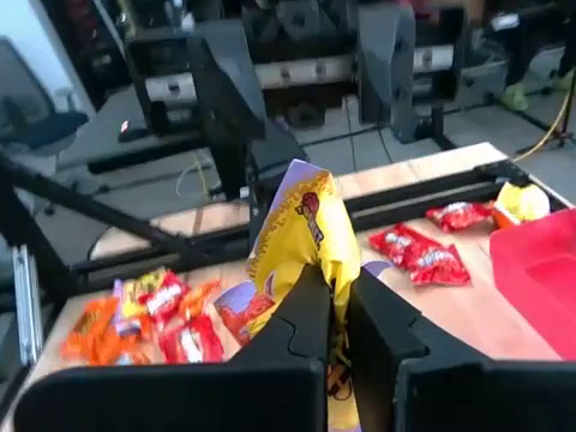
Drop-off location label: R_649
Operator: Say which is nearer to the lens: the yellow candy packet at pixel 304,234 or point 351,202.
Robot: the yellow candy packet at pixel 304,234
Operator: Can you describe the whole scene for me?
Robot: A black gripper holds up a yellow and purple packet over a light wooden table. Red, orange and yellow packets lie in a pile on the left, with more red ones and a bright pinkish-red container on the right. Behind the table are black metal frames and equipment on a grey tiled floor.
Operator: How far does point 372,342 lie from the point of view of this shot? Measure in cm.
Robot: about 7.0 centimeters
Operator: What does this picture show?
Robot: It shows a black robot gripper holding a yellow and purple packet above a wooden table scattered with colourful wrapped snacks.
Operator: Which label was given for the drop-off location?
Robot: The drop-off location's label is R_649.
